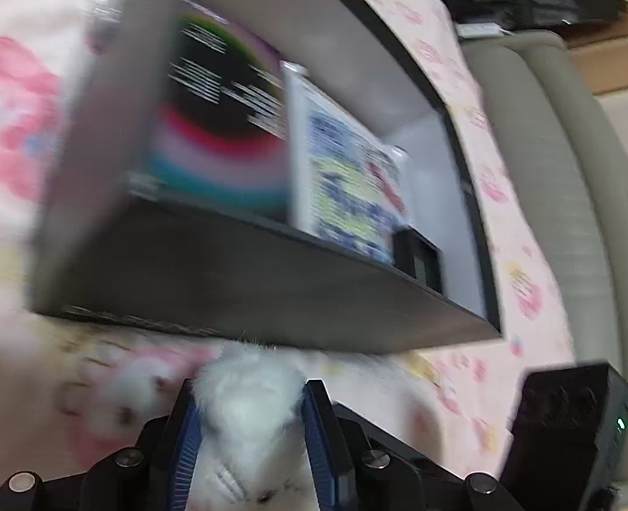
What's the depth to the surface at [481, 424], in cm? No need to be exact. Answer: 39 centimetres
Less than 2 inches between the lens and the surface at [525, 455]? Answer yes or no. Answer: no
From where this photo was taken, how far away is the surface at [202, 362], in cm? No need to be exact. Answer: 14 centimetres
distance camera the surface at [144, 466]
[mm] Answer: 65 millimetres
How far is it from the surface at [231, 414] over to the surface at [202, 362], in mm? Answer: 48 millimetres
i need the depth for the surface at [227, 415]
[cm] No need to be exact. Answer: 10 centimetres
